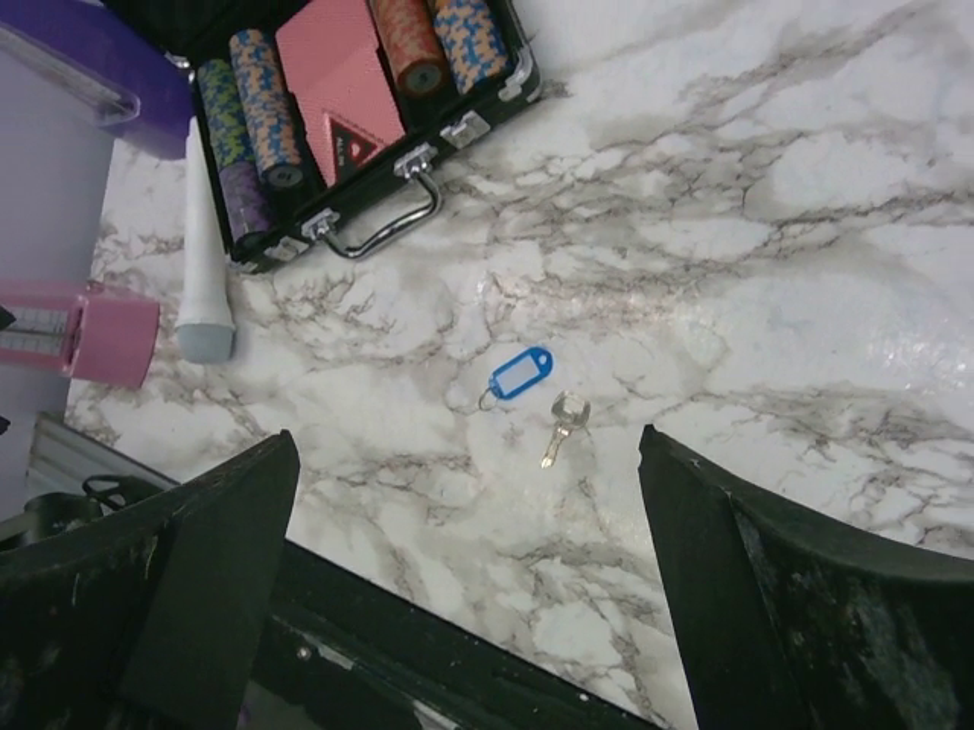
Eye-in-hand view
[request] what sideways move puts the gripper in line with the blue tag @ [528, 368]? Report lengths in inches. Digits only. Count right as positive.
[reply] +1.3
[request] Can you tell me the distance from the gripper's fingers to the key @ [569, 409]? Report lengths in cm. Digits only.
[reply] 24.8
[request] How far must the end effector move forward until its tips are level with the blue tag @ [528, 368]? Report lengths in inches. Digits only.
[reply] 7.1
